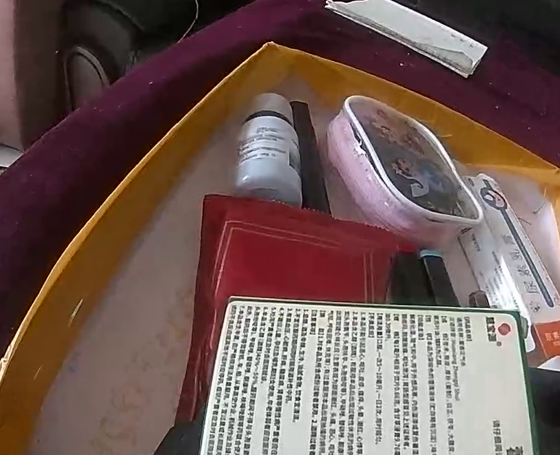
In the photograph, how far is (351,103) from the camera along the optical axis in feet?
0.739

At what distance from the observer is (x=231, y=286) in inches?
5.37

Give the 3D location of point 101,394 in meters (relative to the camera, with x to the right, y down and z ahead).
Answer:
(-0.062, 0.053, 0.126)

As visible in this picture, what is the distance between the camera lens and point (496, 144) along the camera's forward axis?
25.0cm

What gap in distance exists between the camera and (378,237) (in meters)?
0.170

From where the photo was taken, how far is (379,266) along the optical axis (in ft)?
0.517

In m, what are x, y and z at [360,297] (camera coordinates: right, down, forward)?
(0.028, 0.024, 0.143)

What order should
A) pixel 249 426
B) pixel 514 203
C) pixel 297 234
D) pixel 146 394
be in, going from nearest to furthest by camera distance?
1. pixel 249 426
2. pixel 146 394
3. pixel 297 234
4. pixel 514 203

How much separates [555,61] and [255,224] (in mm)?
1513

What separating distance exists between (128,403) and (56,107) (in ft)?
4.554

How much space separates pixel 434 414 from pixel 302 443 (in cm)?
2.7

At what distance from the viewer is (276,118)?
0.677ft

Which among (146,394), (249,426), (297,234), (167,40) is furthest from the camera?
(167,40)

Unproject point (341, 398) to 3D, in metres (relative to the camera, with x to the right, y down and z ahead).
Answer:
(0.011, 0.034, 0.078)

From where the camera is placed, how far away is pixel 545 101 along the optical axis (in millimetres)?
461

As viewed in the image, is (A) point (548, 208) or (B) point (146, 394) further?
(A) point (548, 208)

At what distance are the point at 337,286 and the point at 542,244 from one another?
0.512 feet

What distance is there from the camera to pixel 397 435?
0.071 m

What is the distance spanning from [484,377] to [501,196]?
194 millimetres

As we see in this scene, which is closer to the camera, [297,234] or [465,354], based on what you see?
[465,354]

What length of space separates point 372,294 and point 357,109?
118 mm

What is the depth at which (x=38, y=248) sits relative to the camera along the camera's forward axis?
0.157 meters
